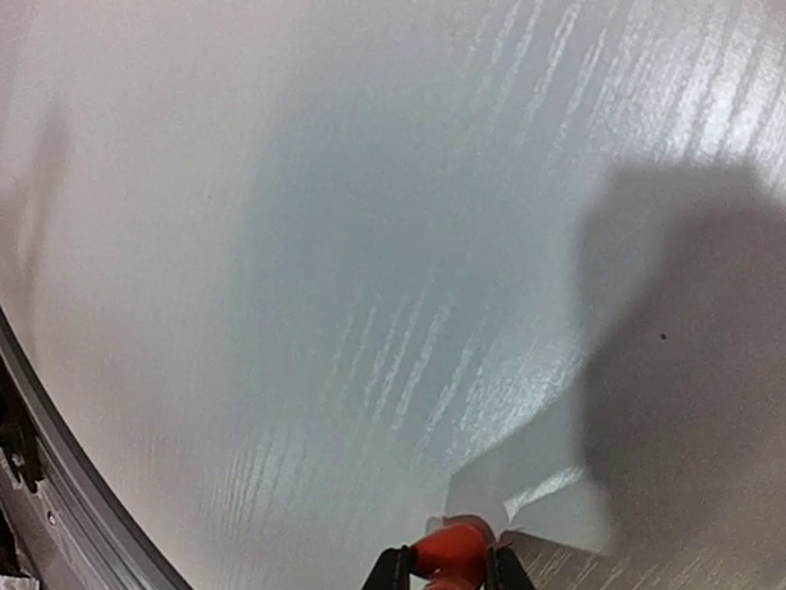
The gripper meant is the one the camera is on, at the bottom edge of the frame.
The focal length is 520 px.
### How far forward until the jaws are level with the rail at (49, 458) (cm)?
13 centimeters.

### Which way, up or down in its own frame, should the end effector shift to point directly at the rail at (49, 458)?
Down.

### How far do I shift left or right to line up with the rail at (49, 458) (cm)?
Left 25 centimeters.

